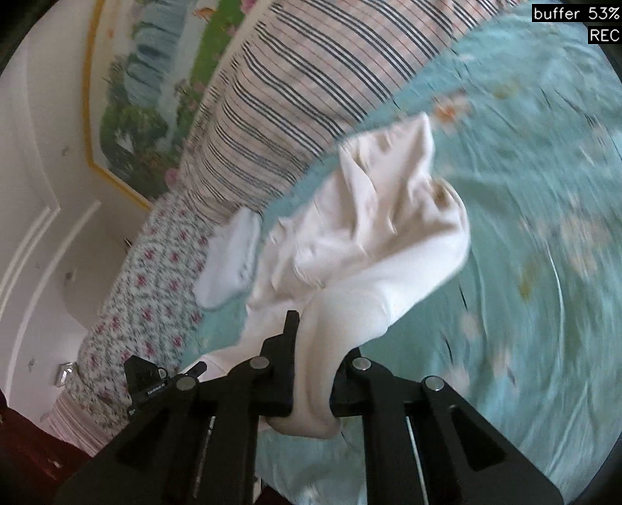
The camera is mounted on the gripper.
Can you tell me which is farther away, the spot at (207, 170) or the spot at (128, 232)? The spot at (128, 232) is further.
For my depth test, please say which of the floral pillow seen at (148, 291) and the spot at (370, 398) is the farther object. The farther one is the floral pillow seen at (148, 291).
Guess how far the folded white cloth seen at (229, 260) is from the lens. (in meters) Maybe 0.76 metres.
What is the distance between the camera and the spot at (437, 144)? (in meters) It's about 0.28 metres away.
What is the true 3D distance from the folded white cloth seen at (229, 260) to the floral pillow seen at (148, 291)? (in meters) Best guess: 0.33 metres.
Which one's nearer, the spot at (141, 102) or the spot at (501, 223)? The spot at (501, 223) is closer.
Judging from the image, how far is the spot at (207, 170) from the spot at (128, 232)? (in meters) Estimated: 2.00 metres.
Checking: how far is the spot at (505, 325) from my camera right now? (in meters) Close to 0.11 metres.
